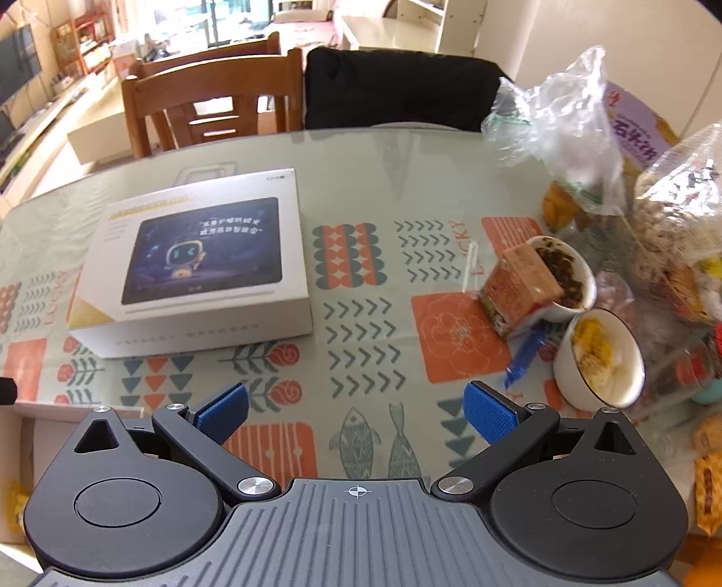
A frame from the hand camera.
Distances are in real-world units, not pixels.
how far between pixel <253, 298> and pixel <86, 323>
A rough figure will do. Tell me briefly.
I get 18 centimetres.
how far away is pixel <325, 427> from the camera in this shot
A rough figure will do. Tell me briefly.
30 centimetres.
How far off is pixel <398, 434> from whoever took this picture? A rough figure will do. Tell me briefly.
Its depth is about 30 centimetres.
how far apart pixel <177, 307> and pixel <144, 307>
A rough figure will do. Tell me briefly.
Just about 4 centimetres.
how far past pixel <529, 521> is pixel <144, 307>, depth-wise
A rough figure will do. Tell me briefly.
By about 22 centimetres.
